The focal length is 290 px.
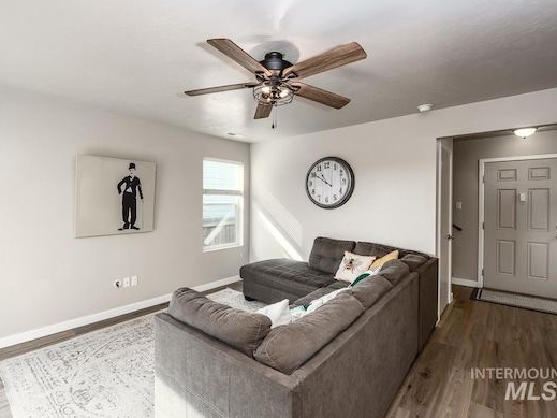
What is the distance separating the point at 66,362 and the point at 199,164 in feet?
9.49

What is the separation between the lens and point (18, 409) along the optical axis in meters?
1.87

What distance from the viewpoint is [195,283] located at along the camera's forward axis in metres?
4.42

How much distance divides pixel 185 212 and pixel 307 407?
11.5 feet

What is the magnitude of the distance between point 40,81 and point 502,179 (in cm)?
598

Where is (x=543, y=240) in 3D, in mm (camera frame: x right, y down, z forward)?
(3693, 428, 4439)

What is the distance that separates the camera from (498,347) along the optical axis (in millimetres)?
3018

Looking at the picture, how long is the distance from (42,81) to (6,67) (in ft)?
0.90

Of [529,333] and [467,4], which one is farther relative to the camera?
[529,333]

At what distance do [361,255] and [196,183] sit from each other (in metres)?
2.56

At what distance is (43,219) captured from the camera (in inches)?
112

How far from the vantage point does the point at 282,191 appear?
4.88 metres

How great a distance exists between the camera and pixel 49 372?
2269mm

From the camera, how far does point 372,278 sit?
2215 mm

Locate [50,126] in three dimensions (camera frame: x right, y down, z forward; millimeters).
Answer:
(-2413, -875, 2854)

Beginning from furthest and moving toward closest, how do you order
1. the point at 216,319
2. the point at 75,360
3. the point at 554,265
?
the point at 554,265, the point at 75,360, the point at 216,319

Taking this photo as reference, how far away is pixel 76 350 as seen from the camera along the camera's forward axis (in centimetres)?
261

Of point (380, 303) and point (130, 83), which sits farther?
point (130, 83)

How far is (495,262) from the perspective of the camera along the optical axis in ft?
15.7

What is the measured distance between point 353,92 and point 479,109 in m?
1.43

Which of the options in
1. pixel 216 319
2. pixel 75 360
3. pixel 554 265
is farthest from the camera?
pixel 554 265

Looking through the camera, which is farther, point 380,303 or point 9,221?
point 9,221

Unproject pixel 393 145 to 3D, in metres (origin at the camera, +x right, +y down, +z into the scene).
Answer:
(1.43, -0.81, 3.80)
